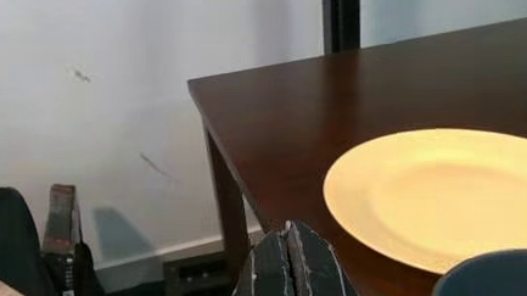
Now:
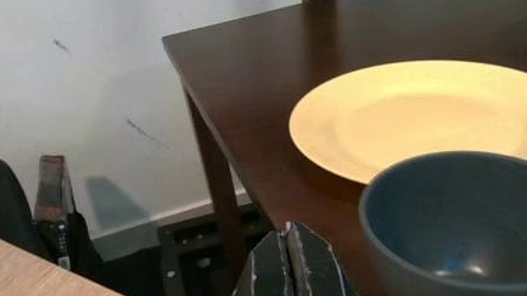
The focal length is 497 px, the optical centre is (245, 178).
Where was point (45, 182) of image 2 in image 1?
[55, 212]
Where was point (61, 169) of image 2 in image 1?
[71, 200]
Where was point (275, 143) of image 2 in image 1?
[307, 206]
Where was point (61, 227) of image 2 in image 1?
[69, 260]
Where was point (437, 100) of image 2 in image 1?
[472, 172]
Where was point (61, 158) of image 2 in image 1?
[72, 189]
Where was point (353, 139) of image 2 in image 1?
[388, 209]
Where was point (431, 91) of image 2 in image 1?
[465, 162]
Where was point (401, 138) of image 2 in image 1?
[437, 211]
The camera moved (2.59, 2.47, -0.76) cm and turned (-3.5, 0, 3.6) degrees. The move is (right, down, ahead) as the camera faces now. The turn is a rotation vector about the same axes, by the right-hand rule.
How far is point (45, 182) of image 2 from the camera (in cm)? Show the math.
Match in image 1: (55, 212)
Lens distortion: small
Without the rotation = (55, 212) rotated by (3.5, 0, -3.6) degrees = (57, 193)
Disparity in x = 57 − 45 = 12 px
Pixels from centre = 57 − 245 = -188 px
Depth = (focal length × move right − pixels from centre × move ahead) / disparity = (497 × 2.59 − (-188) × (-0.76)) / 12 = (1287.23 − 142.88) / 12 = 1144.35 / 12 = 95.4 cm
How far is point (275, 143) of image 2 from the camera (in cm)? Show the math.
Match in image 1: (307, 206)
Lens distortion: small
Without the rotation = (307, 206) rotated by (3.5, 0, -3.6) degrees = (308, 172)
Disparity in x = 308 − 275 = 33 px
Pixels from centre = 308 − 245 = 63 px
Depth = (focal length × move right − pixels from centre × move ahead) / disparity = (497 × 2.59 − 63 × (-0.76)) / 33 = (1287.23 − (-47.88)) / 33 = 1335.11 / 33 = 40.5 cm
